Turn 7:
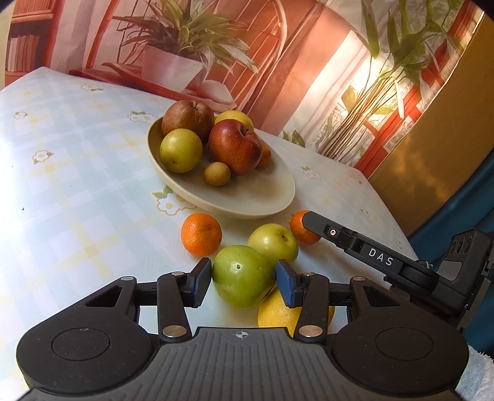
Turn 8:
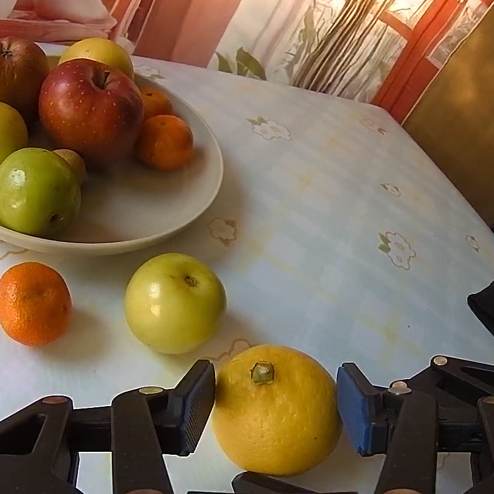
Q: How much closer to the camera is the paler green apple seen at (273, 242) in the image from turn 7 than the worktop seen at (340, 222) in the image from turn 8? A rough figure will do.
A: 16 centimetres
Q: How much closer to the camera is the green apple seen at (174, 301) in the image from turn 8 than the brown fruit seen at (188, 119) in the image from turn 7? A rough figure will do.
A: 6 centimetres
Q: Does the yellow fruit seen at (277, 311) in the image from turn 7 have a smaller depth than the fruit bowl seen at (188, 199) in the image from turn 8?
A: yes
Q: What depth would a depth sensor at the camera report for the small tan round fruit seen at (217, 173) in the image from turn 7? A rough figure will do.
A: 24 centimetres
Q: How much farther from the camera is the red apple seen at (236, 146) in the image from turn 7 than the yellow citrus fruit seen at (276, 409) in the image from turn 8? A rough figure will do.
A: 10 centimetres
